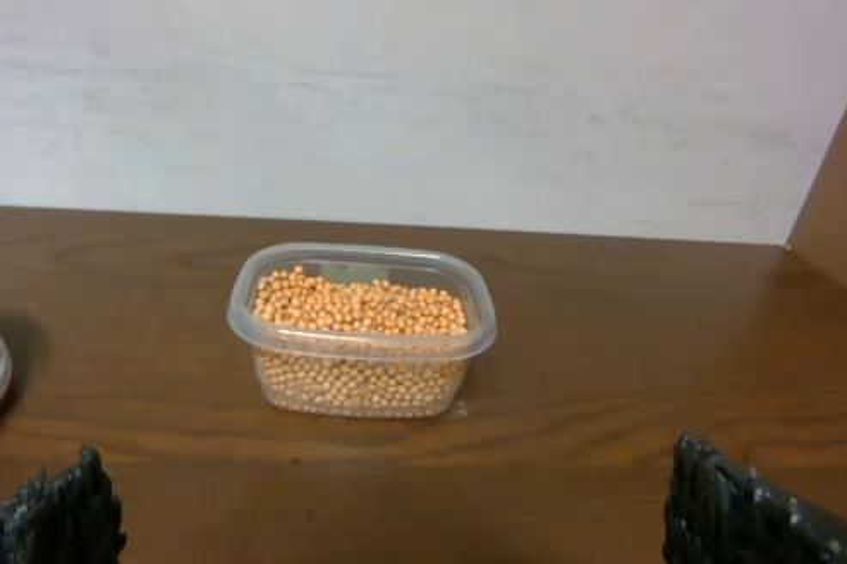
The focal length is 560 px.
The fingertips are 6.5 in off the table.
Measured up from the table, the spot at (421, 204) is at 1.0 in.
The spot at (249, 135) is 3.6 in above the table.
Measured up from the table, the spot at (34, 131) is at 3.3 in.
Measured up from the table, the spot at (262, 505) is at 0.0 in.
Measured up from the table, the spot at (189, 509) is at 0.0 in.
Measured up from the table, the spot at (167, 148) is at 2.9 in.
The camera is 9.6 in above the table.
